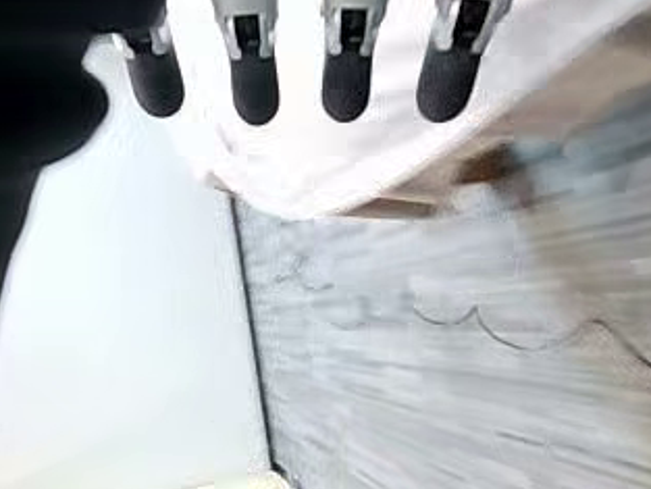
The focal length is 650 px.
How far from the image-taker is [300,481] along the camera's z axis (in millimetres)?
2280

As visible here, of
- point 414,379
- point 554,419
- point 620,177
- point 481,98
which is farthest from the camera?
point 414,379

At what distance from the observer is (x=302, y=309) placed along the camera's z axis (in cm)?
201.1

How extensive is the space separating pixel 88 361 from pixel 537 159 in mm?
1875

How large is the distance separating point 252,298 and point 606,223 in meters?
1.781

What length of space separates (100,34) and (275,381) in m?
2.395

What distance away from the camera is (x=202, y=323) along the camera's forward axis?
98.02 inches

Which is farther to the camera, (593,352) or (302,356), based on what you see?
(302,356)

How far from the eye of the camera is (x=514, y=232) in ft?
3.473

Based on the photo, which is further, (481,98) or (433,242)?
(433,242)

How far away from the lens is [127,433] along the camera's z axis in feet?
7.751

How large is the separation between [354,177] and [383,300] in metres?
1.020

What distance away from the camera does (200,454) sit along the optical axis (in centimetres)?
243.8

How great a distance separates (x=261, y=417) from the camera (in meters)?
2.520

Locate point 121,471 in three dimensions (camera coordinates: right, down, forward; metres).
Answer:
(-0.740, 0.822, 2.346)

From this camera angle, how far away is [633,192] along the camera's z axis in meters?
0.846

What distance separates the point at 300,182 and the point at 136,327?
203.1 centimetres

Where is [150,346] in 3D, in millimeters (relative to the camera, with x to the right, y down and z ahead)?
(-656, 384, 2419)

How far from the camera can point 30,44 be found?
0.187 feet

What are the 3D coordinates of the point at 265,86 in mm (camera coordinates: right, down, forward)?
(-15, -39, 160)

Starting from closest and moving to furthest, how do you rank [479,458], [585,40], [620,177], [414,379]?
[585,40] → [620,177] → [479,458] → [414,379]

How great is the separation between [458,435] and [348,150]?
967mm
